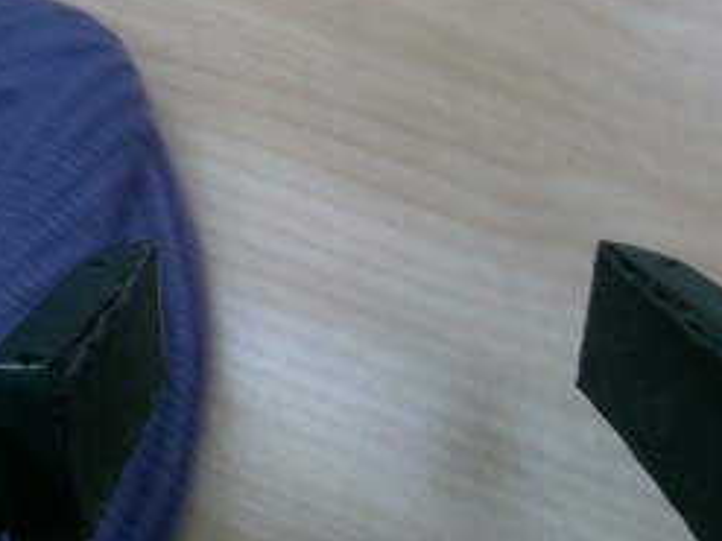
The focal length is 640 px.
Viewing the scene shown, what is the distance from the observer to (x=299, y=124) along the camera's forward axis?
0.520ft

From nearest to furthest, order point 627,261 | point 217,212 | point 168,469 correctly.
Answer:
point 627,261 → point 168,469 → point 217,212

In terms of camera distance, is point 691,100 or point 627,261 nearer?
point 627,261

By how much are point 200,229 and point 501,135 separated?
78 millimetres

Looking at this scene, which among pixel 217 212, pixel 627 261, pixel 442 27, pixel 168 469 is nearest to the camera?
pixel 627 261

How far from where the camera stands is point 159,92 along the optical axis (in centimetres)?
16.0

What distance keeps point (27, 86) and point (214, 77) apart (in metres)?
0.045

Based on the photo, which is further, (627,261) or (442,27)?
(442,27)

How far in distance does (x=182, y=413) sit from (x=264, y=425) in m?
0.017

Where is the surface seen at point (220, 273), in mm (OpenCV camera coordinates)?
(-32, 1, 143)

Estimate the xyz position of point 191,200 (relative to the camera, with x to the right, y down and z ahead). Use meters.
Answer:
(-0.041, -0.017, 0.149)

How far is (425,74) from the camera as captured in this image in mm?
166

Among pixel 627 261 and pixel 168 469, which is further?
pixel 168 469

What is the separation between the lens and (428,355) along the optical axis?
5.52 inches

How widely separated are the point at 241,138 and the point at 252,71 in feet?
0.068

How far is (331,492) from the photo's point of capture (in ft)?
0.422

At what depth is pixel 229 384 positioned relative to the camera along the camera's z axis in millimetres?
135

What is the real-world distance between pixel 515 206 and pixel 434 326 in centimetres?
3.7

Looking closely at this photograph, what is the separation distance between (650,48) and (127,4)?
14.4cm

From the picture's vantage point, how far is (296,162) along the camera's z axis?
0.508 feet

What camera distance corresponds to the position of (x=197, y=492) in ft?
0.416

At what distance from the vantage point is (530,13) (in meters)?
0.175

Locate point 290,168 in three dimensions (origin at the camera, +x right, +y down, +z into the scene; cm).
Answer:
(-1.7, -2.5, 15.4)
